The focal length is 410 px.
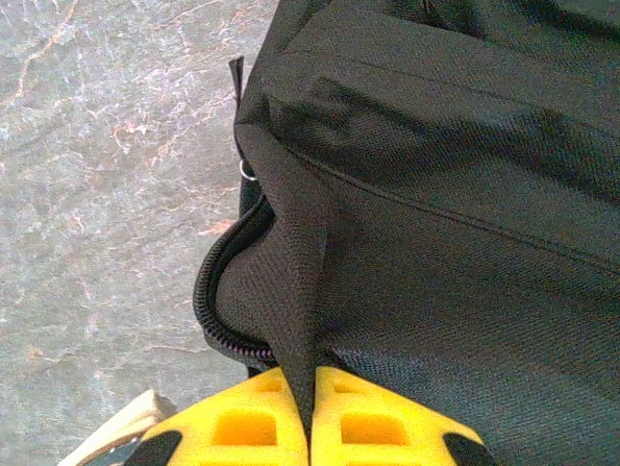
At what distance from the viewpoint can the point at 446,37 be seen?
0.679 feet

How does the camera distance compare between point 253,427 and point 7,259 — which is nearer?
point 253,427

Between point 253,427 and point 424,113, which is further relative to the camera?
point 424,113

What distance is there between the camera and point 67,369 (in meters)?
0.387

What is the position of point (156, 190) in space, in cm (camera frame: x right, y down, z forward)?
(-13.9, -3.9, 37.0)

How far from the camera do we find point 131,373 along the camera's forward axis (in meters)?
0.368

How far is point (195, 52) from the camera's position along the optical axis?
14.42 inches

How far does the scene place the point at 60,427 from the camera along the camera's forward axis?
38.6 cm

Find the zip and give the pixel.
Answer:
[204,303]

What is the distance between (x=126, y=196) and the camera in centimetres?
37.8

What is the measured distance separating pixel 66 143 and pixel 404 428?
17.23 inches

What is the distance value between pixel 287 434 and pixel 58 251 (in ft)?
1.347

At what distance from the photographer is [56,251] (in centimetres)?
39.7

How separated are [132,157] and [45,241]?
5.00 inches

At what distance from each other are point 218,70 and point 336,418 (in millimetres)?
350

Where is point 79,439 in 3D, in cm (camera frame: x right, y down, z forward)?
(-21.6, 19.4, 38.0)

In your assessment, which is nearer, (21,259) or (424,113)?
(424,113)

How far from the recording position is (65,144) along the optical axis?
40.1 cm
